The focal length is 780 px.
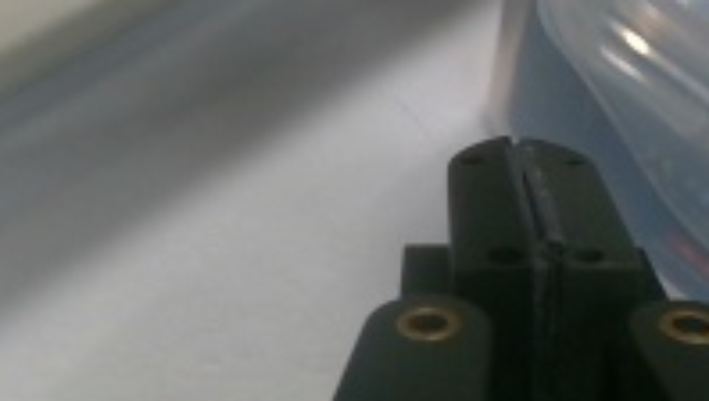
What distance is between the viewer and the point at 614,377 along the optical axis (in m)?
0.08

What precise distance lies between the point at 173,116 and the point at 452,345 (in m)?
0.11

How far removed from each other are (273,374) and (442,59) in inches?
3.06

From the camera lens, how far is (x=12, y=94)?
0.534ft

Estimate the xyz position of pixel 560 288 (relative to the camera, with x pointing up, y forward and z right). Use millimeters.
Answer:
(-10, 84, 23)

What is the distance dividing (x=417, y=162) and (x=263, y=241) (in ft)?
0.11

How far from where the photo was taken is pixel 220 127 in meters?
0.16

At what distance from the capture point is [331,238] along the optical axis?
5.97 inches

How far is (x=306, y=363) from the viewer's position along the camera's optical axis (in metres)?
0.14

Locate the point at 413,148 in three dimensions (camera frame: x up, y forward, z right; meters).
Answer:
(0.011, 0.161, 0.013)

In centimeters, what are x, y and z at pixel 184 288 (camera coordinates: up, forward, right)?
(-1.6, 14.8, -3.0)

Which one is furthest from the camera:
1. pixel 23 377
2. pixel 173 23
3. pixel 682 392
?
pixel 173 23

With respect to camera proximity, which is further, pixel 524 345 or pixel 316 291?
pixel 316 291

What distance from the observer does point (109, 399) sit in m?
0.14

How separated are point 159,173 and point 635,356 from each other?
111 millimetres

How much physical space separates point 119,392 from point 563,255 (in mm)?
86

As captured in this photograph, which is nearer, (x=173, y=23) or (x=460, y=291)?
(x=460, y=291)

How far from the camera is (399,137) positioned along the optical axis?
16.3cm

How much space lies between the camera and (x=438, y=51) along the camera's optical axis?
173 millimetres

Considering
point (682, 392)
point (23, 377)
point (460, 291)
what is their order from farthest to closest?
point (23, 377) > point (460, 291) > point (682, 392)

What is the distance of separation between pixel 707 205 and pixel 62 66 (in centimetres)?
13.4

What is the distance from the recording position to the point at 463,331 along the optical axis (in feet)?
0.25

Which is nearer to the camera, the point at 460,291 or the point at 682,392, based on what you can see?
the point at 682,392
